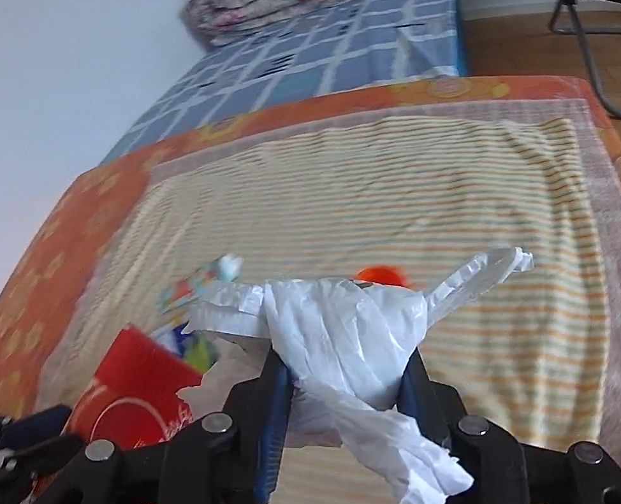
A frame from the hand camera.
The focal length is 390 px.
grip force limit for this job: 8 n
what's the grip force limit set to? 8 n
which of the spot at (x=550, y=347) and the crumpled white plastic bag near (x=342, y=346) does the camera see from farther away spot at (x=550, y=347)
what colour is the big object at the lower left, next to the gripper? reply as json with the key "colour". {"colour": "red"}
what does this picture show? it shows a gripper holding a crumpled piece of white plastic over a striped cloth with some colourful items lying on it.
Camera distance of the spot at (x=219, y=237), in cm? A rough figure will do. Just the number. 44
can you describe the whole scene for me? a black gripper is holding a crumpled white plastic bag above a striped cloth spread over an orange patterned fabric. a red object and a few small colourful items lie on the cloth around it. behind that there's a blue and white checked fabric, a pale wall on the left and a bit of brown floor at the top right.
Depth to the spot at (x=500, y=470), please. Measure in cm. A rough figure will do. Just the number. 6
